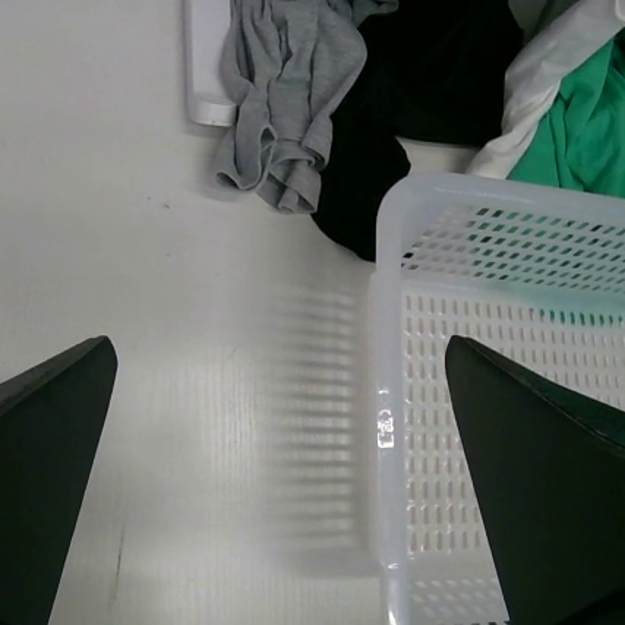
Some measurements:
Query: Which direction in the image should the white basket at pixel (x=614, y=296) move to be in line with the gripper? Say right or left.
Result: left
Query: Without moving the gripper, would the garment at pixel (x=429, y=84) need to be moved left to get in line with it? (Y/N)
Result: Y
Query: From the white basket at pixel (x=614, y=296), which vertical direction in the image leads to the garment at pixel (x=429, y=84)? Say up or down.
Result: up
